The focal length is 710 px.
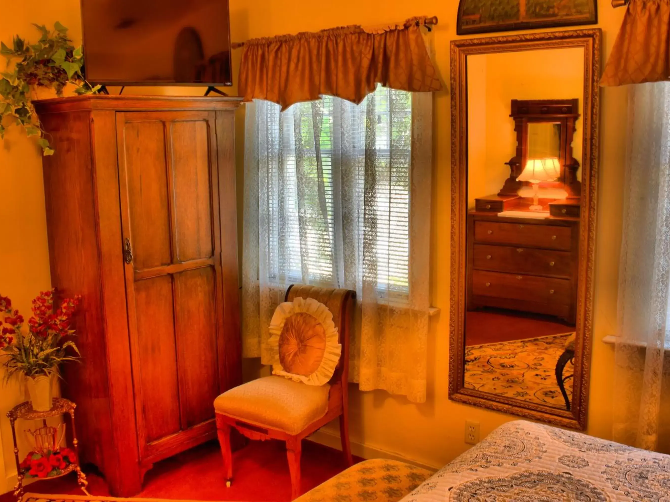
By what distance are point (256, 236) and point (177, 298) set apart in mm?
574

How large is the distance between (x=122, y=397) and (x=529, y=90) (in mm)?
2177

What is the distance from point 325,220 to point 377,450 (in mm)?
1182

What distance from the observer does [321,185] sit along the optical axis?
344 centimetres

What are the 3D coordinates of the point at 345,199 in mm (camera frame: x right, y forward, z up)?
(51, 3360, 246)

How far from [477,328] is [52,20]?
242 cm

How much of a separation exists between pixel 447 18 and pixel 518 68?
1.30 feet

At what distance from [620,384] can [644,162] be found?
852 mm

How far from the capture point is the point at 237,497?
3.24m

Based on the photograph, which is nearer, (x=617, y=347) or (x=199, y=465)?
(x=617, y=347)

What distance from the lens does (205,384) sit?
3.52 m

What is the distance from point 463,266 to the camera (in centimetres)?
307

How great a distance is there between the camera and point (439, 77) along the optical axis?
2.98m

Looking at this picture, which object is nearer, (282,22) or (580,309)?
(580,309)

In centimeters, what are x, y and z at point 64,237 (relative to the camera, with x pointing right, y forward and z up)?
(-123, 322, 6)

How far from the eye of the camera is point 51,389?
314 cm

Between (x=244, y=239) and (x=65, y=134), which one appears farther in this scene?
(x=244, y=239)

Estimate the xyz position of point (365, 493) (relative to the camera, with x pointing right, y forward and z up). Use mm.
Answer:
(105, 2411, -825)

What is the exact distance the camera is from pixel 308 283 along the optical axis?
358 centimetres

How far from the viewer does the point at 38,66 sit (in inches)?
123

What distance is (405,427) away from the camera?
3.44 metres
